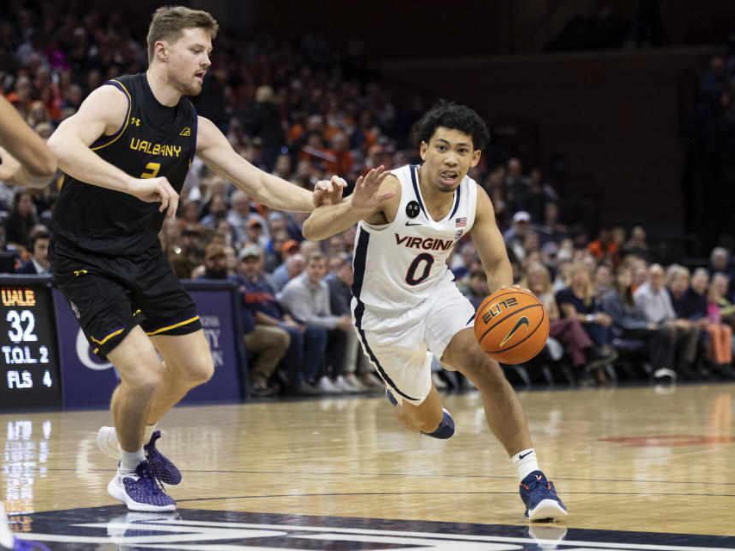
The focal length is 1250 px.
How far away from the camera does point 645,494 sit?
578 centimetres

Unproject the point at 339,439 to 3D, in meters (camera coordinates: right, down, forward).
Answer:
(-0.19, 1.14, 8.68)

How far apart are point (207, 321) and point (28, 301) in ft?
6.60

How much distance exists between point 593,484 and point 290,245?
28.0ft

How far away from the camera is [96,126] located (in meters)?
5.17

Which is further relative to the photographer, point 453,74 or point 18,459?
point 453,74

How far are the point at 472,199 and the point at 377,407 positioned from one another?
623 centimetres

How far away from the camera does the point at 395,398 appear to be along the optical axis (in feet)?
21.4

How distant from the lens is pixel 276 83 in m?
21.7

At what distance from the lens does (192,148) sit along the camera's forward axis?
18.2ft

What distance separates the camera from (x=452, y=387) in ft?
49.8

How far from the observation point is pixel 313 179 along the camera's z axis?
638 inches

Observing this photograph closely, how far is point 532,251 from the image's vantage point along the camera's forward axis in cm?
1743

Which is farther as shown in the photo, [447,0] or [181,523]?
[447,0]

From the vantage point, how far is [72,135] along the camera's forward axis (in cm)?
505

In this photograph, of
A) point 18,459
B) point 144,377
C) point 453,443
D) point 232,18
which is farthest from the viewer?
point 232,18

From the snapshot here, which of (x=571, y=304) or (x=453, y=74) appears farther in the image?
(x=453, y=74)

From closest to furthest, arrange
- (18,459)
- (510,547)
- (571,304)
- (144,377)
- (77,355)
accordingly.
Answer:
(510,547), (144,377), (18,459), (77,355), (571,304)

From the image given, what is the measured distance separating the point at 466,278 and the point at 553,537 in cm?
1146

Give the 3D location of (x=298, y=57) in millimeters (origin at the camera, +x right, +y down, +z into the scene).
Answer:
(-1334, -4226, 24144)

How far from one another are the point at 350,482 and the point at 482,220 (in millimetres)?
1502

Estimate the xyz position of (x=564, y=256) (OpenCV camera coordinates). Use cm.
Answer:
(289, -28, 1826)

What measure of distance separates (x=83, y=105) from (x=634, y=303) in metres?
13.0
